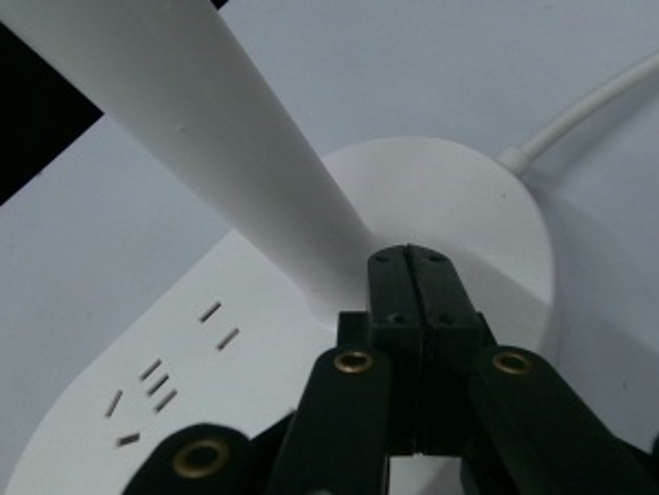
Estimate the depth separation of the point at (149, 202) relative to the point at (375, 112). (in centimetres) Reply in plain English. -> Roughly 4.0 cm.
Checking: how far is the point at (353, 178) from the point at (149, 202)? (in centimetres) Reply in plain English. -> 13.9 cm or so.
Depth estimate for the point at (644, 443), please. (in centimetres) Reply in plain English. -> Looks like 10.6 cm.
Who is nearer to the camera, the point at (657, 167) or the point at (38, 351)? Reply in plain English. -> The point at (657, 167), it seems.
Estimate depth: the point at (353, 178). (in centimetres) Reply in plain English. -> It's about 14.7 cm away.
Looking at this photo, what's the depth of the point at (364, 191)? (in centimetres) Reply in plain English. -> 14.2 cm or so.
